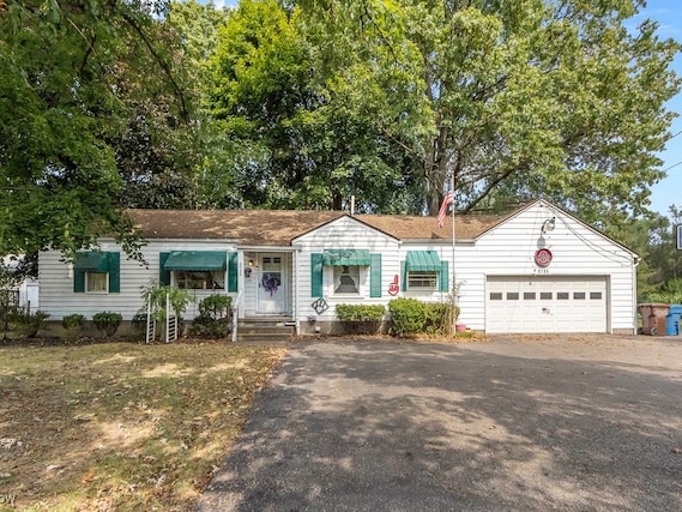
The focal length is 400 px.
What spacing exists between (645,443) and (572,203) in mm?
16047

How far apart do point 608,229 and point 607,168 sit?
2563mm

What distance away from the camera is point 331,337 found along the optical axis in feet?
39.3

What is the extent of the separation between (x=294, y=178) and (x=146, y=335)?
11952 millimetres

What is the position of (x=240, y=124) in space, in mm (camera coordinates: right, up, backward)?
(-4867, 6356, -19092)

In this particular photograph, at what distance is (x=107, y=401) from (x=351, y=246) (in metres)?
8.52

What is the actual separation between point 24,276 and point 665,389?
18.9 metres

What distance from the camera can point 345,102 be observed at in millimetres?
18023

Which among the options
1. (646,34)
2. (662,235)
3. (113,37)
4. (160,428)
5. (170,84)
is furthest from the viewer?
(662,235)

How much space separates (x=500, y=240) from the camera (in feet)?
43.5

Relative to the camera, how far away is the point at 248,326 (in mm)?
11596

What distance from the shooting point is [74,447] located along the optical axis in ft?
12.8

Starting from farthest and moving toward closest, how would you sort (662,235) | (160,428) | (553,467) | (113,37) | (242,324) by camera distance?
(662,235) → (242,324) → (113,37) → (160,428) → (553,467)

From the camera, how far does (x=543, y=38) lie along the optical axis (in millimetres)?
16815

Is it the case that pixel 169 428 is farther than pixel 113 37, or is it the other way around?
pixel 113 37

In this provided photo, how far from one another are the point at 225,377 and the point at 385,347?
15.3 ft

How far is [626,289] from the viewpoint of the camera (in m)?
13.3

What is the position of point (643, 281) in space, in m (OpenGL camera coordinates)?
(25.62, -2.13, -34.34)

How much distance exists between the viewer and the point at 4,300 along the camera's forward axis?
12848 millimetres

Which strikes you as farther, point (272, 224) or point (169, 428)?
point (272, 224)

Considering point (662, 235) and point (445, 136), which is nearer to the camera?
point (445, 136)

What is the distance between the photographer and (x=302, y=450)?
393cm

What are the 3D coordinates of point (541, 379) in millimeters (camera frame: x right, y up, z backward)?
(3405, -2103, -6856)
